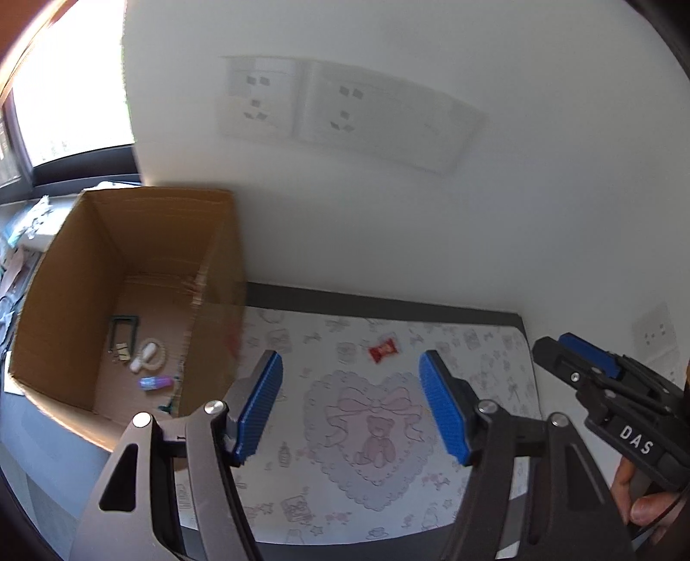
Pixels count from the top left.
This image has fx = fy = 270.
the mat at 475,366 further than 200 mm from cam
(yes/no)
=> yes
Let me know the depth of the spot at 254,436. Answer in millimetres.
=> 71
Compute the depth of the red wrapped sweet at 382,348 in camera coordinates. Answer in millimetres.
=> 449
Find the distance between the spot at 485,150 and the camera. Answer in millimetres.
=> 222
